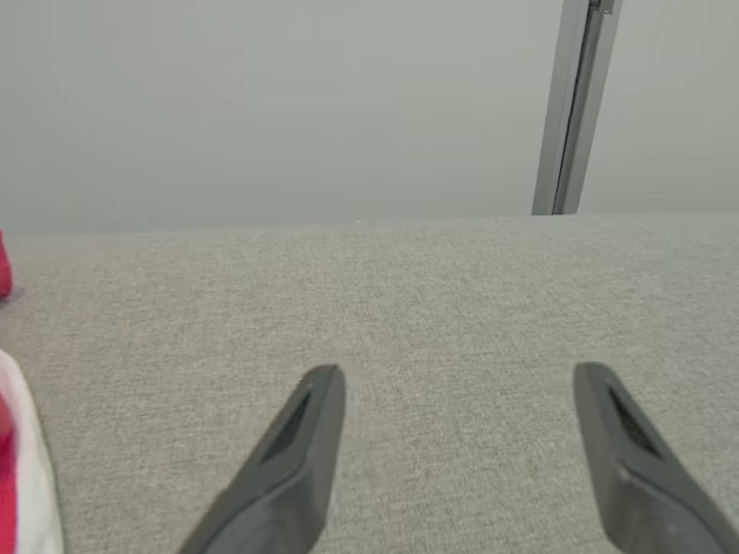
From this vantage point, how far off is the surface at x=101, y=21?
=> Depth: 590 mm.
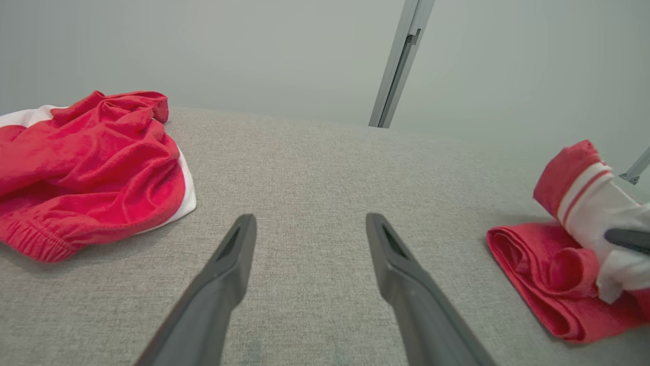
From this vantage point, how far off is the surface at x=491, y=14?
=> Depth: 683 mm.
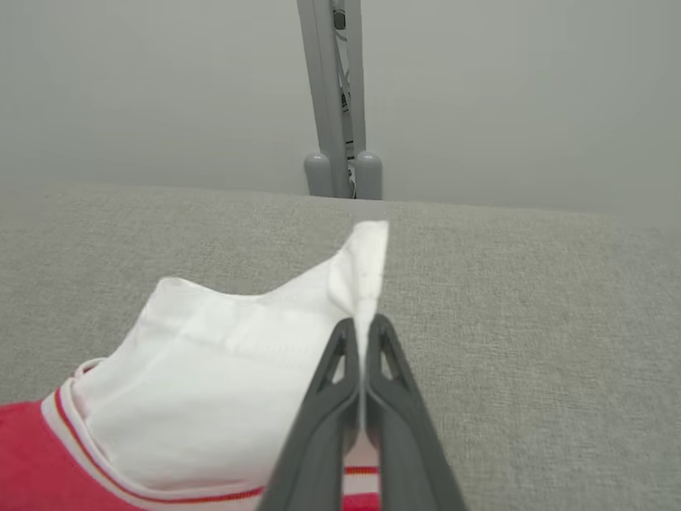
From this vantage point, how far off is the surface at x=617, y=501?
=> Depth: 157 mm.
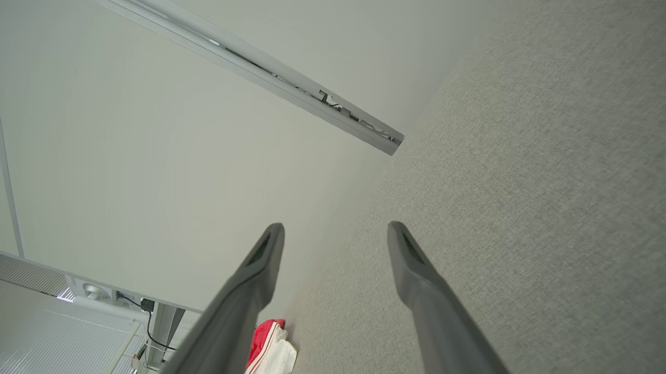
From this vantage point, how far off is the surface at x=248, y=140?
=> Depth: 723 mm.
